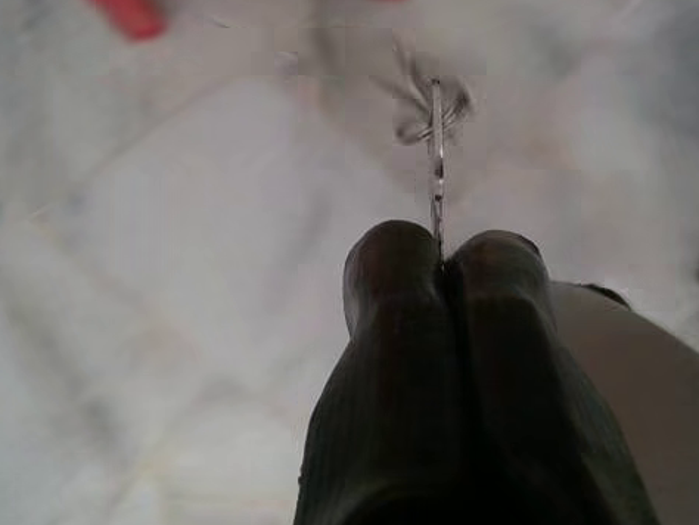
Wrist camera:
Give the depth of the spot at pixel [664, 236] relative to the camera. 59.4 centimeters
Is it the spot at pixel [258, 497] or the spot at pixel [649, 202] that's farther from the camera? the spot at pixel [258, 497]
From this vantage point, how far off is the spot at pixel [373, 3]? 60.2 centimeters
